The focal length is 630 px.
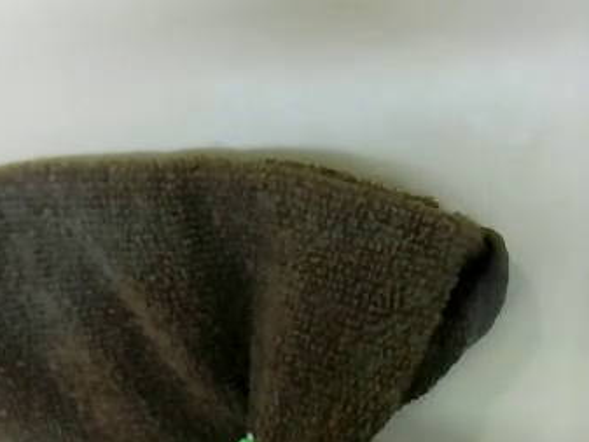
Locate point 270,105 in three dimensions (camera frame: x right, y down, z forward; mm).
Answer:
(-5, -25, 136)

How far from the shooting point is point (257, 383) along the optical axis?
12.6 cm

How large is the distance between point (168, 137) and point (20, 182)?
36mm

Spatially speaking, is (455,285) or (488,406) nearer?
(455,285)

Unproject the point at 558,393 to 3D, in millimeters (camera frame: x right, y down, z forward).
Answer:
(66, 42, 145)

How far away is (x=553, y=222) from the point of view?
0.137 m

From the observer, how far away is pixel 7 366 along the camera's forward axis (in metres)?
0.137

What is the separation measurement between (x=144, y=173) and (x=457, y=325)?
7.2 cm

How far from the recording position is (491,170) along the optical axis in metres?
0.135

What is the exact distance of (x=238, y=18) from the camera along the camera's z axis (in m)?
0.132

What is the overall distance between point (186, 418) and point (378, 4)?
0.099m

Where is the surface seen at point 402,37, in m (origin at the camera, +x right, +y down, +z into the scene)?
(0.023, -0.039, 0.131)

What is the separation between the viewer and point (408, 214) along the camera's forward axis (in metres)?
0.120

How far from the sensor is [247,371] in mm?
132

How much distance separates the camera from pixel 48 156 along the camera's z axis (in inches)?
5.56

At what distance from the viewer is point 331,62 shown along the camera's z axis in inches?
5.24

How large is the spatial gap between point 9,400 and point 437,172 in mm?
113

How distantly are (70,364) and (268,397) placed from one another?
0.154 ft

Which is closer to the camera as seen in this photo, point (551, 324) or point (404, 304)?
point (404, 304)

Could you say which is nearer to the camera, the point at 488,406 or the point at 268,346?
the point at 268,346
